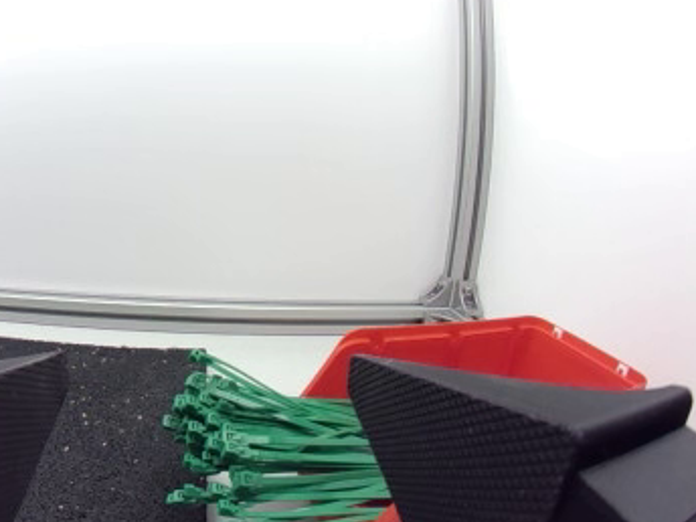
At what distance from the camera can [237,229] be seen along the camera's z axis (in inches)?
24.04

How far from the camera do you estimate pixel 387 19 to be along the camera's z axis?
600 millimetres

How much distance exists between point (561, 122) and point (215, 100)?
0.441m

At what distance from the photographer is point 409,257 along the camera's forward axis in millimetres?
697

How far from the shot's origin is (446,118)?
0.661 m

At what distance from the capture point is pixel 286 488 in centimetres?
21.9

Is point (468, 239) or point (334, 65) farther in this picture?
point (468, 239)

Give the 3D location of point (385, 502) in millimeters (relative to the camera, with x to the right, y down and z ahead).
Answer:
(29, 134, 235)

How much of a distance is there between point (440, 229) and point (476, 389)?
646 mm

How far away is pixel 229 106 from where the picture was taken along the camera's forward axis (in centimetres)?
56.7

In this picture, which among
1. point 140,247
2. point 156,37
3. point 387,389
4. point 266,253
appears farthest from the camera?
point 266,253

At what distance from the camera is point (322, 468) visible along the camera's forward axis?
24.1 centimetres

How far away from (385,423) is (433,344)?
0.868ft

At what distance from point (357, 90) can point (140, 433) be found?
508mm

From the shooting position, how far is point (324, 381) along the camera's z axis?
12.65 inches

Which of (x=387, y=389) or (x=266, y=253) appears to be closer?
(x=387, y=389)

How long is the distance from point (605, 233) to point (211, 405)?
0.418m

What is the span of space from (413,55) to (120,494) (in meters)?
0.639

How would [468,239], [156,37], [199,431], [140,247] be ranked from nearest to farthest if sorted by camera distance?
[199,431] → [156,37] → [140,247] → [468,239]

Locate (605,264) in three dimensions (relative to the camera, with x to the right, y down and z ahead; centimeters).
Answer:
(28.1, 0.6, 43.8)

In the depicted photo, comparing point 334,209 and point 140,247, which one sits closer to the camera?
point 140,247

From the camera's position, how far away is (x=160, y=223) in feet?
1.893

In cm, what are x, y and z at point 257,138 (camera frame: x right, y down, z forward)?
(-11.6, -16.3, 58.9)
